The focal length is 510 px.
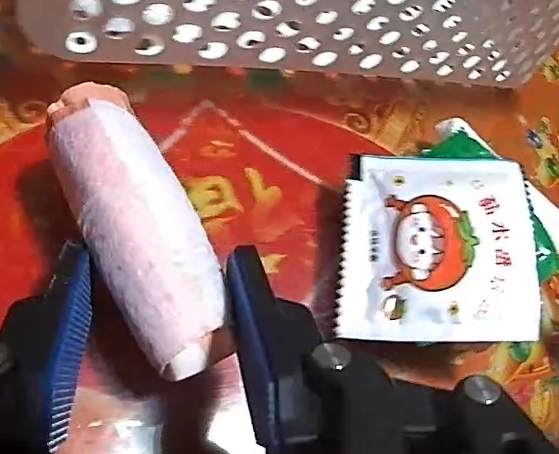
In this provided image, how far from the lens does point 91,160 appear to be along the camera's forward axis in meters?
0.113

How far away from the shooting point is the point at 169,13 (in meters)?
0.147

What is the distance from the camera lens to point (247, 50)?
0.568 feet

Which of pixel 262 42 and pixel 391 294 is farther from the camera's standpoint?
pixel 262 42

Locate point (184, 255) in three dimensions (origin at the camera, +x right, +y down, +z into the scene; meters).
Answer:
(-0.020, 0.006, 0.109)

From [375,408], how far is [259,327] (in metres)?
0.029

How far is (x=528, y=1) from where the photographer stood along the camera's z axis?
186 millimetres

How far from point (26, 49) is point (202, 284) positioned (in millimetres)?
123

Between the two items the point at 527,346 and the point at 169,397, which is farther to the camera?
the point at 527,346

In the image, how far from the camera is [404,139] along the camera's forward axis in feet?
0.708

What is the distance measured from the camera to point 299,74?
0.214 m

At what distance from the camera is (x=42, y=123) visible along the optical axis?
152mm

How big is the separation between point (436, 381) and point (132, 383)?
0.319 ft

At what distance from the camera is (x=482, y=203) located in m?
0.160

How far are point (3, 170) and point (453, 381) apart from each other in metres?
0.162

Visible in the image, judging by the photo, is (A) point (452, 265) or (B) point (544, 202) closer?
(A) point (452, 265)

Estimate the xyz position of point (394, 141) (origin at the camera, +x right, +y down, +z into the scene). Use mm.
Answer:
(50, -34, 212)
